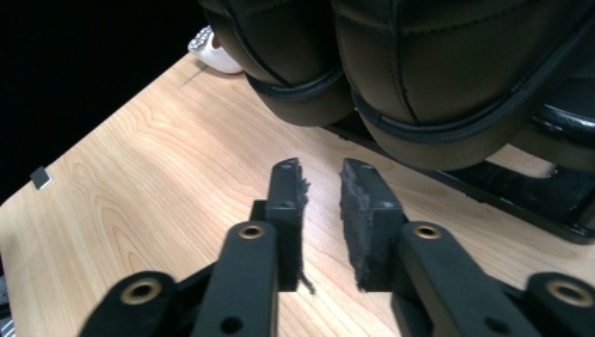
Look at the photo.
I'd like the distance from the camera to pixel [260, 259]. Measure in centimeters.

I'd say 6.3 centimeters.

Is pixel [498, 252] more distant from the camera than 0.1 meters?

yes

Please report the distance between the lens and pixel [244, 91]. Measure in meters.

0.407 meters or so.

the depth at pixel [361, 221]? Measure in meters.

0.083 meters or so.

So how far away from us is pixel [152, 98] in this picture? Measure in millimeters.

It's about 473 millimeters away.

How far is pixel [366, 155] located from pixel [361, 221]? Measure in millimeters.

It's about 213 millimeters.

